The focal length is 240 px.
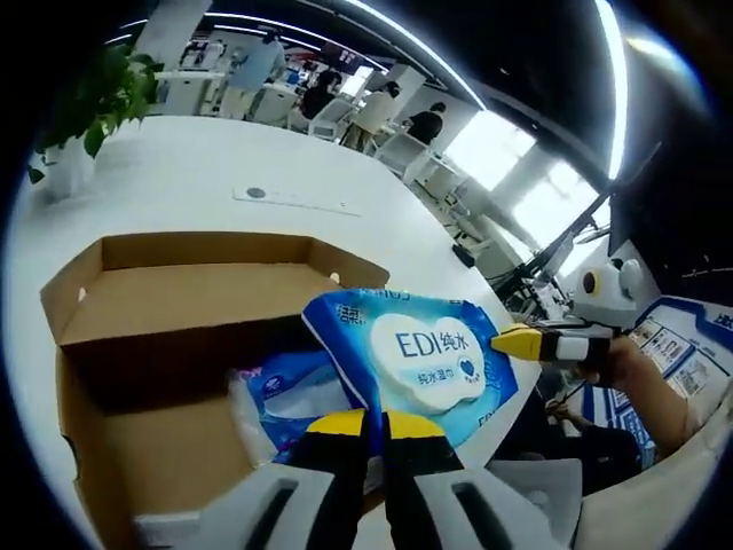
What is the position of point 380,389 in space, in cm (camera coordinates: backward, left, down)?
(-11.9, -0.1, 4.6)

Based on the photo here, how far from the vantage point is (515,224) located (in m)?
3.74

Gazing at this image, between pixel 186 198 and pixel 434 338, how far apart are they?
43.0 centimetres

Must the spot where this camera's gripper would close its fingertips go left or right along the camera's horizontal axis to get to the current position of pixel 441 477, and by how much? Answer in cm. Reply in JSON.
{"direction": "right", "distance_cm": 2.0}

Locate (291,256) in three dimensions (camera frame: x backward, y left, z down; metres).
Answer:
(-0.313, 0.119, -0.060)

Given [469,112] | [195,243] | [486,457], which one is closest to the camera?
[195,243]

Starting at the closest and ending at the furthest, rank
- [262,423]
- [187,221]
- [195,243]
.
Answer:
[262,423] < [195,243] < [187,221]

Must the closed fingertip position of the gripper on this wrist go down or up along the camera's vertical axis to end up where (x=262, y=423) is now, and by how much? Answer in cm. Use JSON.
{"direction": "down", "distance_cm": 4.3}

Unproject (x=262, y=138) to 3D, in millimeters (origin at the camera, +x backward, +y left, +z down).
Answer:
(-579, 370, -517)

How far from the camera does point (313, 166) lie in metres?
0.61

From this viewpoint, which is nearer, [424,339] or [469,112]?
[424,339]

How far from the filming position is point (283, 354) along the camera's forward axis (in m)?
0.20

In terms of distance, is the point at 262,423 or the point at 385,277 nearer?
the point at 262,423

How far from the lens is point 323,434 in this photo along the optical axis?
79 millimetres

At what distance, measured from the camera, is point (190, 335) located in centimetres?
12.6

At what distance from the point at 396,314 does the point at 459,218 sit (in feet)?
9.60

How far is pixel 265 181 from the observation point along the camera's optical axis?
432 mm

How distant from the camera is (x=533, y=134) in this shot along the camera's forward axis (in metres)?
3.10

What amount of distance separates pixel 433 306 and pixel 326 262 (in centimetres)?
16.7

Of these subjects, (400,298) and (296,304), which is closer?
(400,298)

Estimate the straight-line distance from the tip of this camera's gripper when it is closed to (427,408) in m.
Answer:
0.03

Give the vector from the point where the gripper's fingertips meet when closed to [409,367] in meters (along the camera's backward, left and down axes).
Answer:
(-0.010, -0.020, -0.012)

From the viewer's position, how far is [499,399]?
0.17 metres

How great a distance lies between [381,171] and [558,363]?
3.295 feet

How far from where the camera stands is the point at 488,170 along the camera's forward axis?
3913 millimetres

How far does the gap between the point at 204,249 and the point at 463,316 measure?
28.9 cm

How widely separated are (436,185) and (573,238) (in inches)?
161.85
